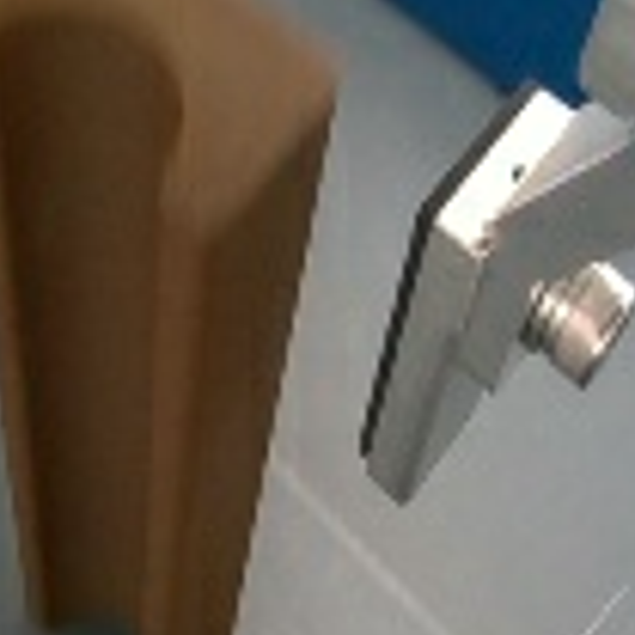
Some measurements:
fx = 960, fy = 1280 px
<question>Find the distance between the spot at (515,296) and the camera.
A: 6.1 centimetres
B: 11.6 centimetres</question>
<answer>B</answer>
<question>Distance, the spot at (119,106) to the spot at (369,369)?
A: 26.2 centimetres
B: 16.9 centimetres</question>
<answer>B</answer>
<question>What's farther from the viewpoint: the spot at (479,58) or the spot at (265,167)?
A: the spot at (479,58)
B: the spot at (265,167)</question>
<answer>A</answer>
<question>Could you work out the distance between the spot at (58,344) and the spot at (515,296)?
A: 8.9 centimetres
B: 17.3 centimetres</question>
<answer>A</answer>
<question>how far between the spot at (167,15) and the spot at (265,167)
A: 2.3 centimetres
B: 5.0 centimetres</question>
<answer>A</answer>
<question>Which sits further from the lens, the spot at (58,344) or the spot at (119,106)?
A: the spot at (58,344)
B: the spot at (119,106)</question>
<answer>A</answer>
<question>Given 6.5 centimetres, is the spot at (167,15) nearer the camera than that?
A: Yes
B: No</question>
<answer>B</answer>
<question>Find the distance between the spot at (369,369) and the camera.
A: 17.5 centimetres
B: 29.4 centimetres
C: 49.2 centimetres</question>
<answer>B</answer>
